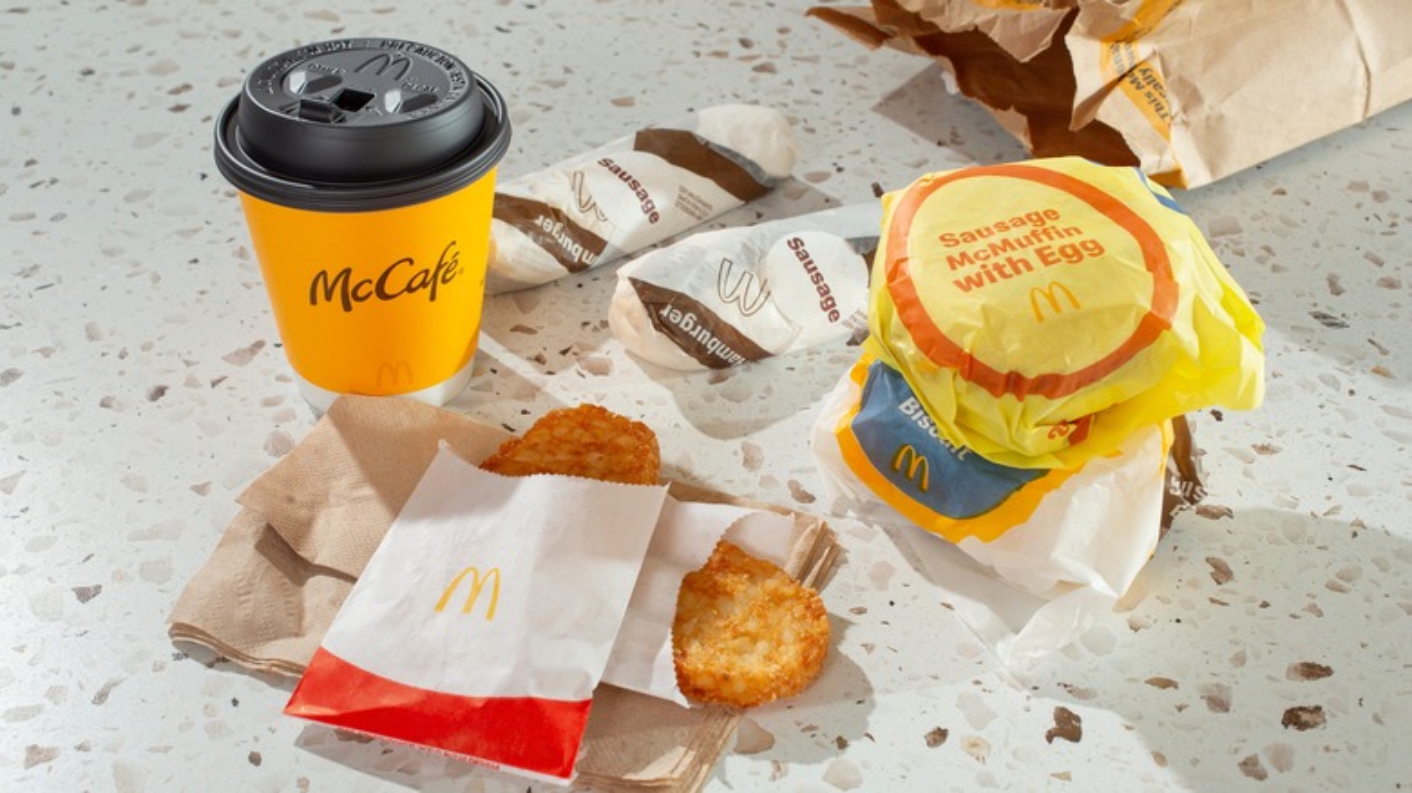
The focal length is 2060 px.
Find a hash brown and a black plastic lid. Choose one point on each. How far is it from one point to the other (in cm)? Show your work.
Hash brown: at (581, 448), depth ≈ 66.8 cm
Black plastic lid: at (361, 125), depth ≈ 61.7 cm
Offset in the image plane ≈ 11.6 cm
Depth offset = 66.8 − 61.7 = 5.1 cm
Distance = √(offset in the image plane² + depth offset²) = √(11.6² + 5.1²) = 12.7 cm
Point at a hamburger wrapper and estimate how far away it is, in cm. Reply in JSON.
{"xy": [634, 192], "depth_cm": 77.2}
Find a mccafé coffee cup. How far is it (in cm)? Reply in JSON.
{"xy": [368, 209], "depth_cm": 62.9}
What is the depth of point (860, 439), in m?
0.660
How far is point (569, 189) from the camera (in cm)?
76.0
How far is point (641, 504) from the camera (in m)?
0.645
